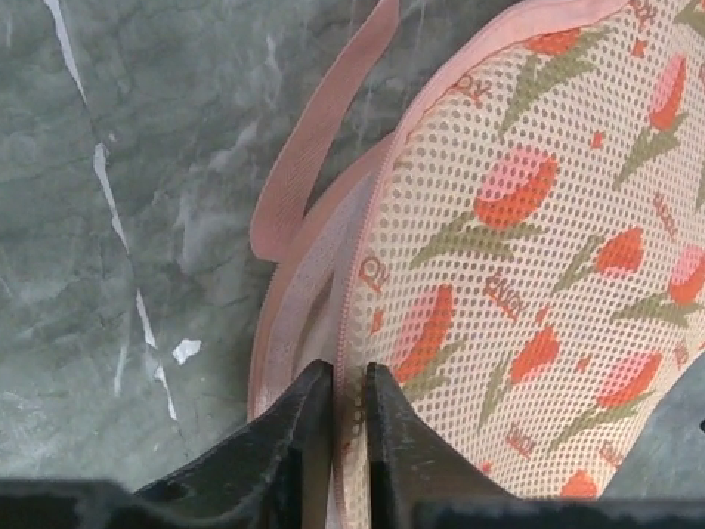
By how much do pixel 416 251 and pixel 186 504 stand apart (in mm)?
102

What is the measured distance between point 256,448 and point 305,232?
0.095 metres

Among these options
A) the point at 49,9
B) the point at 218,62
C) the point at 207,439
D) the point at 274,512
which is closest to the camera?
the point at 274,512

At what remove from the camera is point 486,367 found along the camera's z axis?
0.632ft

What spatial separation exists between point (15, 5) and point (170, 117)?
0.139 ft

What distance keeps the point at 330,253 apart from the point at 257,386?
47 millimetres

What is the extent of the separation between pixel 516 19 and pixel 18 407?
165mm

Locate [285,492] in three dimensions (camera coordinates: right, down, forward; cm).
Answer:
(-0.8, 2.7, 7.5)

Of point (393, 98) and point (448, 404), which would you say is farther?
point (393, 98)

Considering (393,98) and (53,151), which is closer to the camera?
(53,151)

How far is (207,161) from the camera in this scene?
7.20 inches

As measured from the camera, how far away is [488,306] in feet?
0.603

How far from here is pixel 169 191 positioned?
17.9 centimetres

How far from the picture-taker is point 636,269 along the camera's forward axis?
21.4cm

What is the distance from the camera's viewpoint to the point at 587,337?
214 mm

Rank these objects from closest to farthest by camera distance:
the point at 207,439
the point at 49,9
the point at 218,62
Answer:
the point at 49,9, the point at 218,62, the point at 207,439

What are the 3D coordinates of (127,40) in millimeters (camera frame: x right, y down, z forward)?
(-57, -57, 167)

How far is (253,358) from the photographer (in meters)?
0.191

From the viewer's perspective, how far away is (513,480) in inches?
8.66

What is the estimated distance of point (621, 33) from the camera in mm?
185

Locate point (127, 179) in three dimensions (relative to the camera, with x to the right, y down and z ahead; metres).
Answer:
(-0.059, -0.022, 0.173)

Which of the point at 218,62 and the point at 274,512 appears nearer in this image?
the point at 274,512

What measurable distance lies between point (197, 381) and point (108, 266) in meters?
0.044
